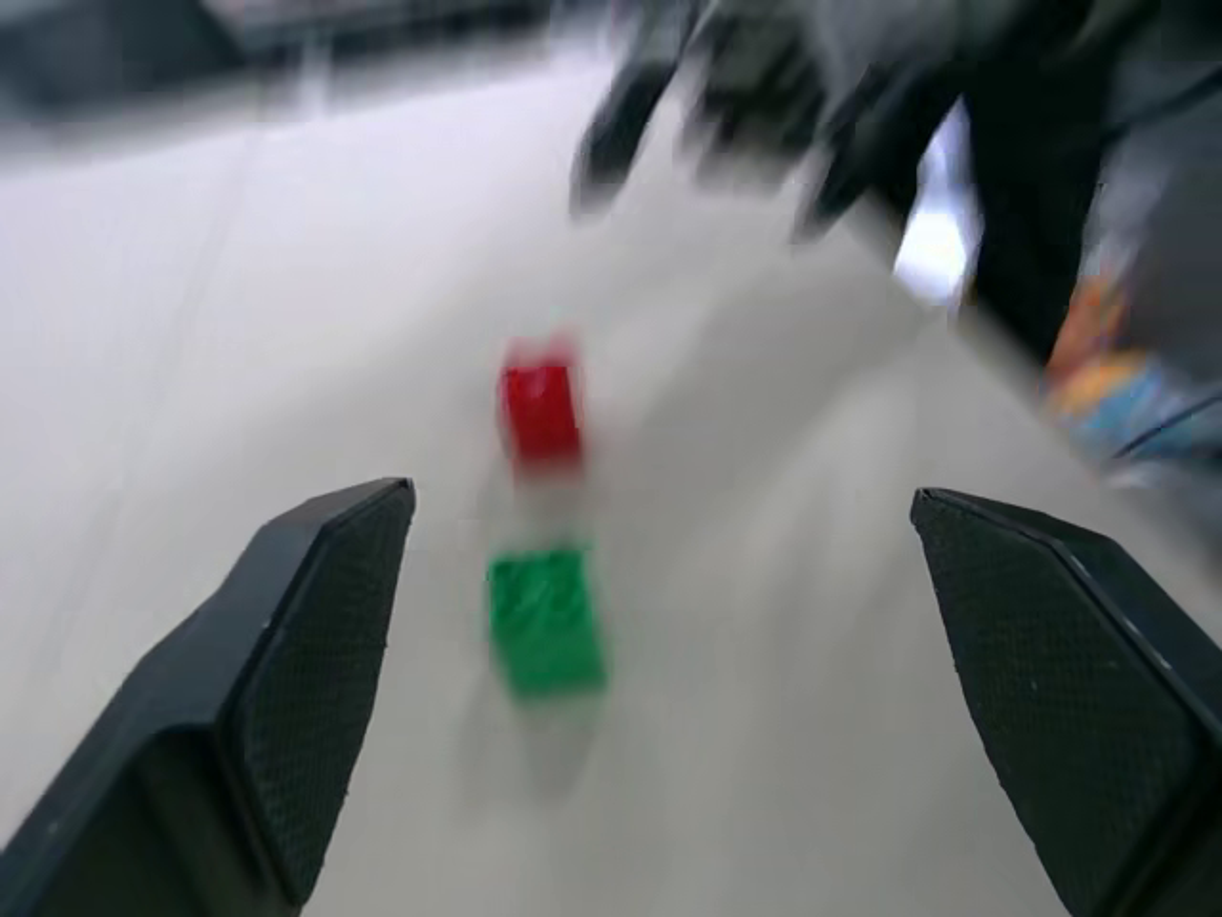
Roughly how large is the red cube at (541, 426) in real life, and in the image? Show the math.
Actual size ≈ 4.8 cm
Edges: (534, 356), (545, 466)
Apparent size = sqrt((545 - 534)^2 + (466 - 356)^2) = 111 px
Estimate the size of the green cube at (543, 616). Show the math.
Actual size ≈ 4.6 cm
Edges: (534, 552), (554, 692)
Apparent size = sqrt((554 - 534)^2 + (692 - 552)^2) = 141 px
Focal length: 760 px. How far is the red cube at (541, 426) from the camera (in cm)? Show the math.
Distance from the camera = focal length * actual size / apparent size = 760 * 4.8 / 111 = 32.9 cm
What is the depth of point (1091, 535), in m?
0.07
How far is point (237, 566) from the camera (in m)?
0.07
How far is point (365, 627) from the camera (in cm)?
8.2
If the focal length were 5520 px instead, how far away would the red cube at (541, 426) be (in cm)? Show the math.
Distance from the camera = focal length * actual size / apparent size = 5520 * 4.8 / 111 = 238.7 cm
